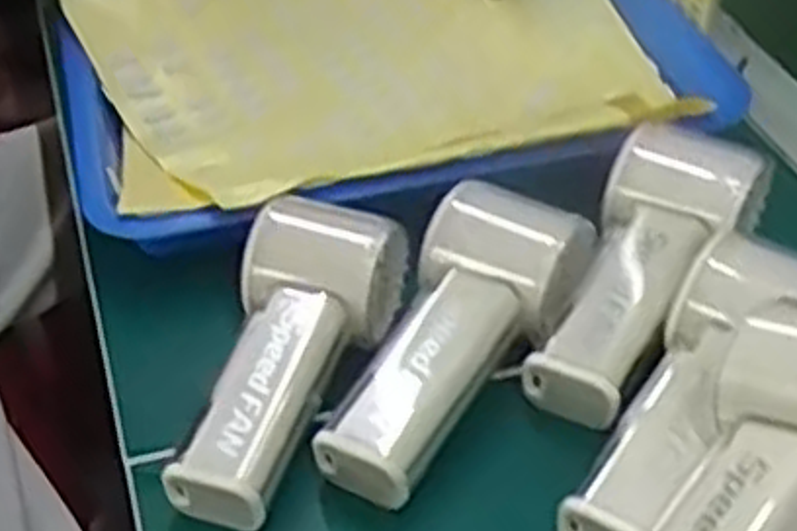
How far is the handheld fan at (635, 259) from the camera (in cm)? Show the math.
Edge pixels: (710, 136), (579, 424)
Physical size ~ 13.3 cm
Size in the image = sqrt((710 - 579)**2 + (424 - 136)**2) = 316 px
Focal length ~ 1190 px
Distance from the camera = focal length * physical size / size in the image = 1190 * 13.3 / 316 = 50.1 cm
